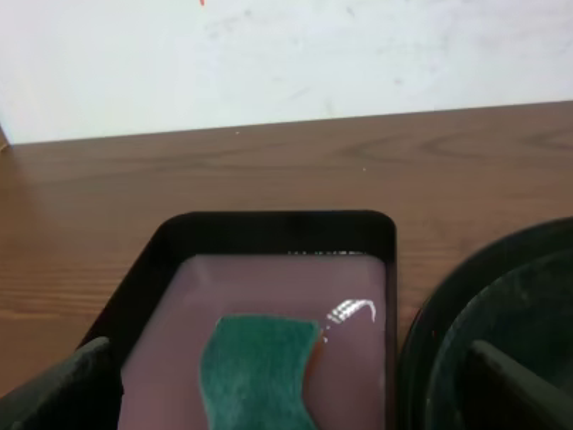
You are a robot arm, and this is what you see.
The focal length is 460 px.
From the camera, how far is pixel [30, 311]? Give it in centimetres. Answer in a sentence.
I'd say 37.6 centimeters.
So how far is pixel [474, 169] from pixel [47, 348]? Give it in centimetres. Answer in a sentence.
My estimate is 40.8 centimeters.
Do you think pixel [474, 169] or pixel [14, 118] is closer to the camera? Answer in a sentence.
Pixel [474, 169] is closer to the camera.
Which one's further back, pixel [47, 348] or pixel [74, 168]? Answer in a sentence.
That would be pixel [74, 168].
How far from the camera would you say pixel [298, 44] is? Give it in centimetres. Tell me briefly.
About 55.3 centimeters from the camera.
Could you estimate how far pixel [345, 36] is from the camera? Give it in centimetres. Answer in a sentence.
The camera is 54.0 centimeters from pixel [345, 36].
